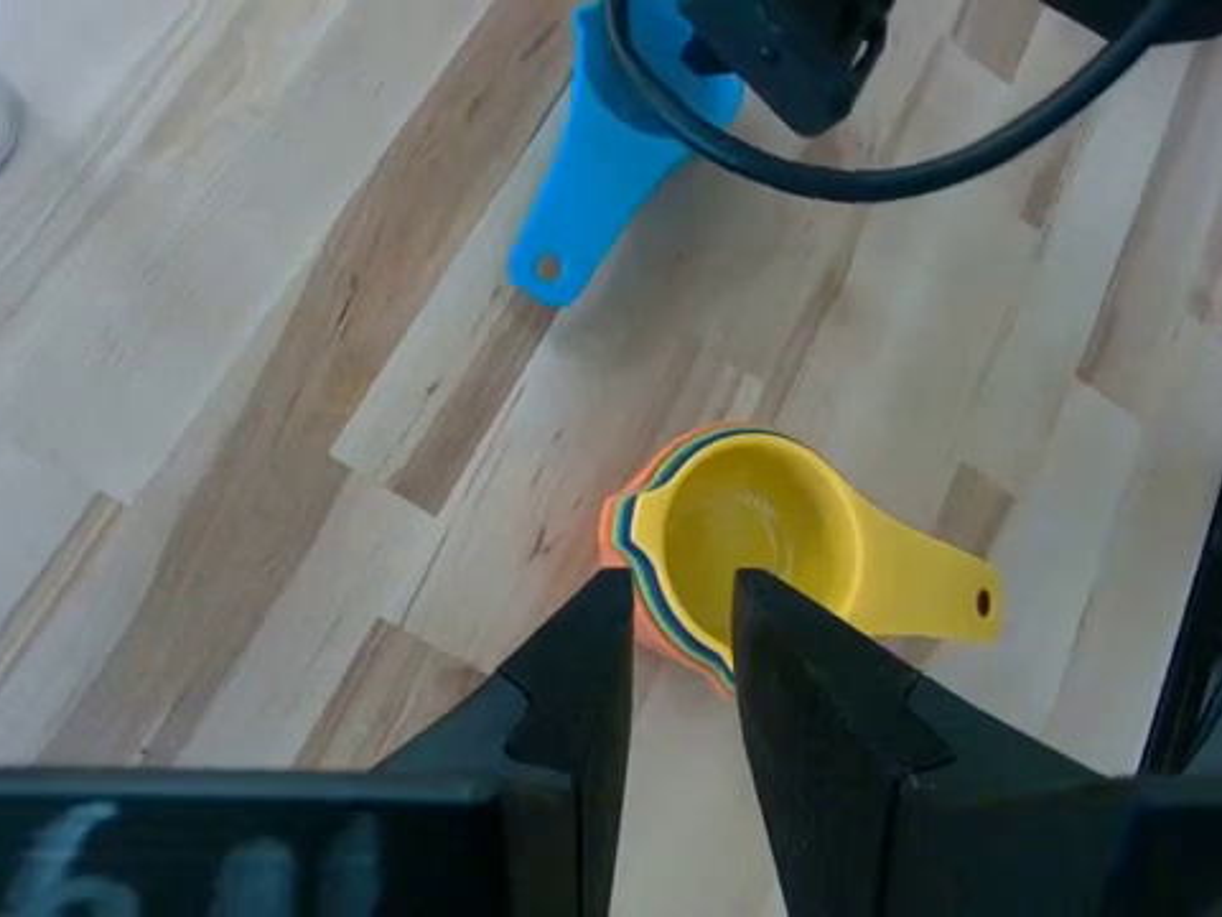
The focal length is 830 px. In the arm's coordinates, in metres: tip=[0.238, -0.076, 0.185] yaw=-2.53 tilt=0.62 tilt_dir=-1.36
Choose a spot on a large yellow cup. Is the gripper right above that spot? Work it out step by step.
Large yellow cup: at (739, 505)
Where the gripper would land: (497, 634)
Gap right in the image: about 0.075 m
Gap up in the image: about 0.043 m
Image right, in the arm's axes = (cos(yaw), sin(yaw)) = (cos(-2.53), sin(-2.53)) = (-0.819, -0.574)
Image up, in the arm's axes = (-sin(yaw), cos(yaw)) = (0.574, -0.819)
Move = gap right * image right + gap up * image up = 0.075 * (-0.819, -0.574) + 0.043 * (0.574, -0.819) = (-0.037, -0.078) m
Goal = tip + move = (0.238, -0.076) + (-0.037, -0.078) = (0.201, -0.154) m
Distance to move = sqrt((-0.037)^2 + (-0.078)^2) = 0.086 m
Lined up (within 0.02 m)? 0.086 >= 0.02, so no
